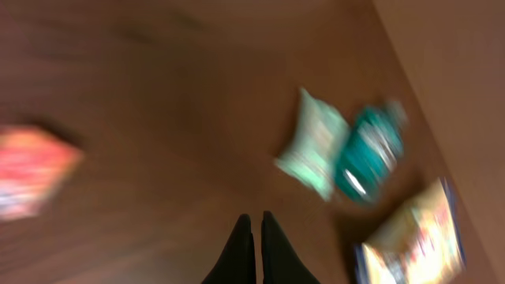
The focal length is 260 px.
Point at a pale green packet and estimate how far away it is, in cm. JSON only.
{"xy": [316, 154], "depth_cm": 34.2}
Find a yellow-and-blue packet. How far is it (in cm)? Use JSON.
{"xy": [414, 236], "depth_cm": 35.8}
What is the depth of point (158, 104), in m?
0.314
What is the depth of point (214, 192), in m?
0.316
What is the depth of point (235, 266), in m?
0.063
